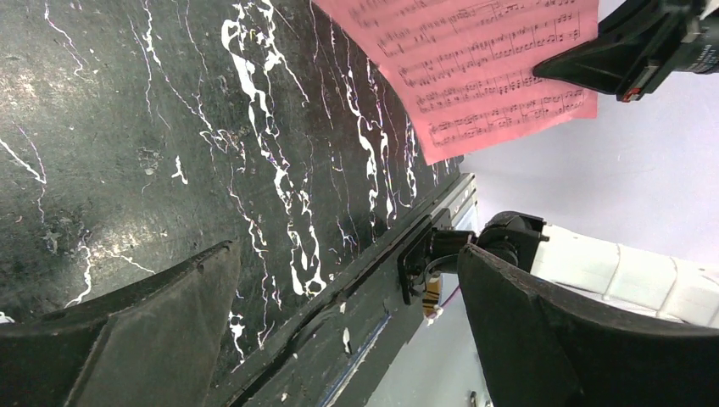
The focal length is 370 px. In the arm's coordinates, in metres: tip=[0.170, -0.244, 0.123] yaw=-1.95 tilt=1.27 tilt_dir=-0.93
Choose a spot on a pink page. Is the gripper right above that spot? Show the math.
Pink page: pixel (455, 50)
Going straight down, the gripper lands at: (179, 245)
Offset right in the picture: about 0.224 m
Offset up in the picture: about 0.188 m
Picture right, in the arm's axes = (cos(yaw), sin(yaw)) = (cos(-1.95), sin(-1.95)) = (-0.370, -0.929)
Picture up, in the arm's axes = (-sin(yaw), cos(yaw)) = (0.929, -0.370)
Move = offset right * picture right + offset up * picture up = 0.224 * (-0.370, -0.929) + 0.188 * (0.929, -0.370) = (0.092, -0.278) m
New position = tip + move = (0.170, -0.244) + (0.092, -0.278) = (0.262, -0.522) m
Length of the move = sqrt(0.092^2 + (-0.278)^2) = 0.293 m
Lined up (within 0.02 m)? 0.293 >= 0.02, so no
